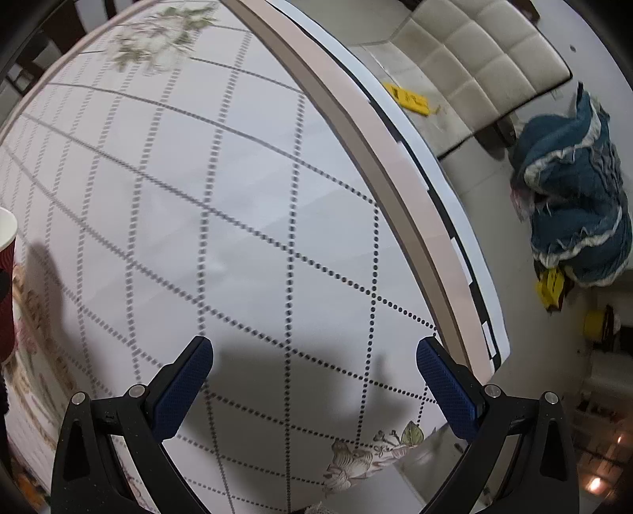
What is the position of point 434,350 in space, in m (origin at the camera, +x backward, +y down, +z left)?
(-0.092, 0.035, -0.051)

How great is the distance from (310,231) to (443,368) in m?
0.118

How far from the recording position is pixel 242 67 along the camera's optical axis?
14.4 centimetres

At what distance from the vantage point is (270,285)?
0.160 meters

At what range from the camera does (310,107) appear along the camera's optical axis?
16.0 cm

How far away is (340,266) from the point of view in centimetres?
16.9

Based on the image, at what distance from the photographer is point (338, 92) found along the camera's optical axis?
153 millimetres

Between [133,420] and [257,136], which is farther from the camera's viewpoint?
[257,136]

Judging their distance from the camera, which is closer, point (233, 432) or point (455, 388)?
point (455, 388)

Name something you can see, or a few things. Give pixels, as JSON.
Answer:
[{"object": "cushioned bench", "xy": [475, 51]}]

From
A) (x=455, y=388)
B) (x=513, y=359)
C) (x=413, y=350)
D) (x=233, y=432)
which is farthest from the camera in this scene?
(x=513, y=359)

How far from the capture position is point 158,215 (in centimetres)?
14.0

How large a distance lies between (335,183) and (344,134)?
0.136 ft

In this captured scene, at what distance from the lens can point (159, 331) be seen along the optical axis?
139mm

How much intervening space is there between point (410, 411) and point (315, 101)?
276mm

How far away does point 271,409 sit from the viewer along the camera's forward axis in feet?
0.521

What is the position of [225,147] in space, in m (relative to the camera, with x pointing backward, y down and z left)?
(-0.147, -0.084, 0.063)

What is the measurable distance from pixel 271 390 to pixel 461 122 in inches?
27.55
